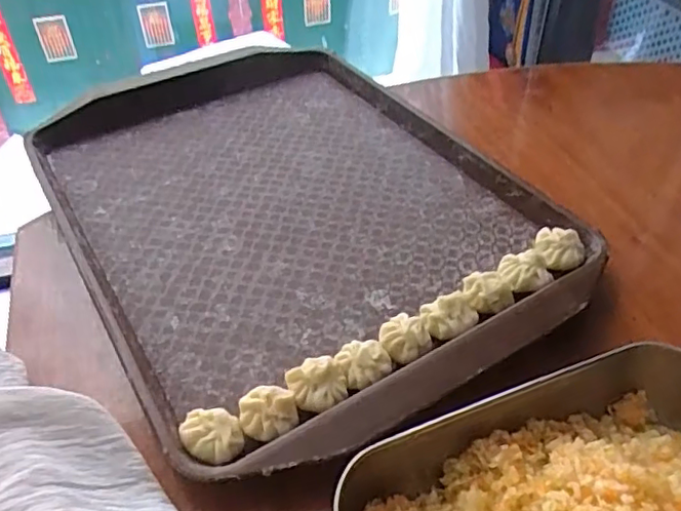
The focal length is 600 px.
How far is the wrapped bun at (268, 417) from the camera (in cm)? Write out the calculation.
Edges: (238, 414), (298, 414)
Real span ≈ 3.1 cm
Apparent span = 298 − 238 = 60 px
Distance from the camera = focal length × real span ÷ apparent span = 600 × 3.1 ÷ 60 = 31.0 cm
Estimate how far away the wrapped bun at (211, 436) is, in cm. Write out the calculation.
Edges: (179, 436), (244, 436)
Real span ≈ 3.3 cm
Apparent span = 244 − 179 = 65 px
Distance from the camera = focal length × real span ÷ apparent span = 600 × 3.3 ÷ 65 = 30.5 cm
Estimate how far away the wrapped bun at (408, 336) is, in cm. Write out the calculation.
Edges: (391, 318), (417, 358)
Real span ≈ 2.8 cm
Apparent span = √((417 − 391)² + (358 − 318)²) = 48 px
Distance from the camera = focal length × real span ÷ apparent span = 600 × 2.8 ÷ 48 = 35.0 cm
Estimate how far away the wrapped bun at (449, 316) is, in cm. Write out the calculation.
Edges: (429, 334), (474, 309)
Real span ≈ 3.1 cm
Apparent span = √((474 − 429)² + (334 − 309)²) = 51 px
Distance from the camera = focal length × real span ÷ apparent span = 600 × 3.1 ÷ 51 = 36.5 cm
